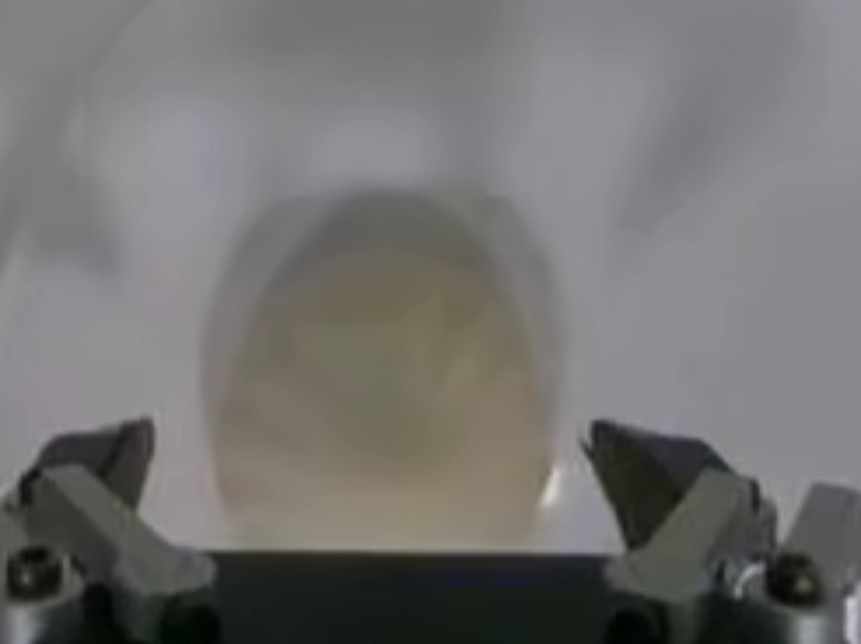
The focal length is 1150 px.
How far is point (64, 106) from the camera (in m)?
0.285
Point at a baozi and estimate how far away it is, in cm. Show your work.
Position in the image: (386, 362)
Edge pixels: (215, 399), (544, 399)
Apparent span = 544 - 215 = 329 px
Physical span ≈ 8.2 cm
Distance = focal length · physical span / apparent span = 1150 · 8.2 / 329 = 28.7 cm
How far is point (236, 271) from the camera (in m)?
0.280
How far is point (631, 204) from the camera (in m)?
0.288
